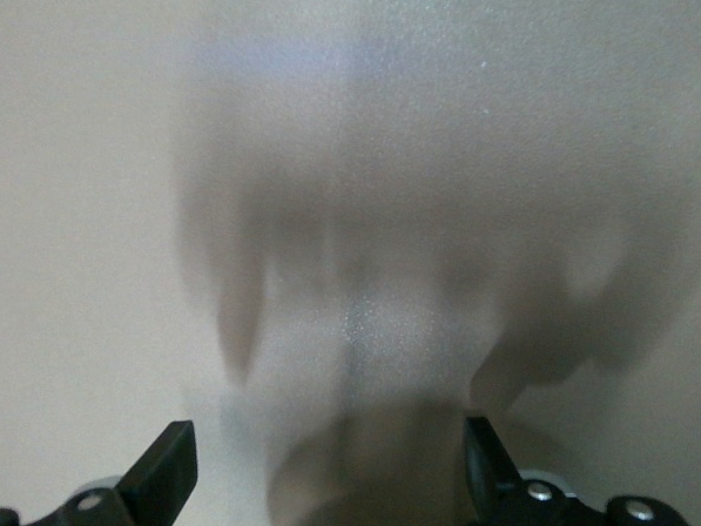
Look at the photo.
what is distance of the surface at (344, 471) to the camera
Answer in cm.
17.2cm.
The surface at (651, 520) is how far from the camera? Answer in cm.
9.1cm.
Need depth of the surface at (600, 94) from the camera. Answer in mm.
113mm.
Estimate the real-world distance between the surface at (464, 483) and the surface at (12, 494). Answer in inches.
8.0in.
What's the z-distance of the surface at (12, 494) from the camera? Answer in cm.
21.2cm.
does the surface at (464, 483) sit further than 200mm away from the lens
No.
